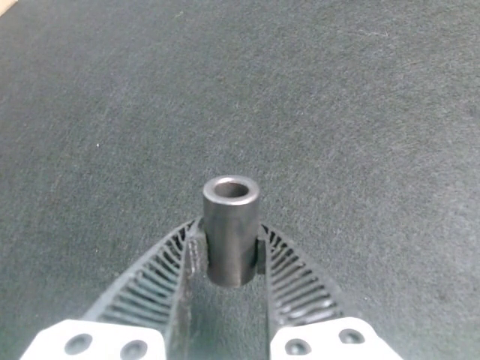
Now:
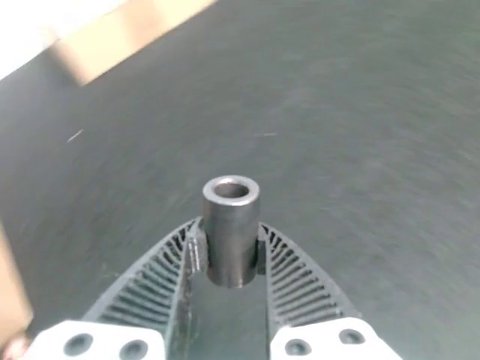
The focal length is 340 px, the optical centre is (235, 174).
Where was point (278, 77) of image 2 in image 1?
[96, 72]
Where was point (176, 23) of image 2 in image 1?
out of view
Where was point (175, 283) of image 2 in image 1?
on the gripper
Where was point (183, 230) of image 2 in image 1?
on the gripper
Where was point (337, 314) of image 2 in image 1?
on the gripper
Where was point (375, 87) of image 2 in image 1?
[200, 63]
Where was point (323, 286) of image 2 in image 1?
on the gripper
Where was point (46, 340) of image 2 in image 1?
on the gripper
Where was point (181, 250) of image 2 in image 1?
on the gripper
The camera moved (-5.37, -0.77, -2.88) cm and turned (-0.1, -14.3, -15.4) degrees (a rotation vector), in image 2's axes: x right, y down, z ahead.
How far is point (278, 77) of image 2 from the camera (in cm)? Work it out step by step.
Same point in image 1: (96, 72)
Lens distortion: small
With the camera's turn undone = (96, 72) rotated by (0.1, 14.3, 15.4) degrees = (216, 57)
Parallax in x = 216 - 278 = -62 px
Pixels from centre = 216 - 235 = -19 px
Depth = (focal length * move right - pixels from centre * move ahead) / parallax = (340 * (-5.37) - (-19) * (-2.88)) / (-62) = (-1825.8 - 54.72) / (-62) = -1880.52 / (-62) = 30.3 cm
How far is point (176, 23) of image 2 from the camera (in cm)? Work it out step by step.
Same point in image 1: out of view, so can't triangulate
Depth by eye: about 38.4 cm
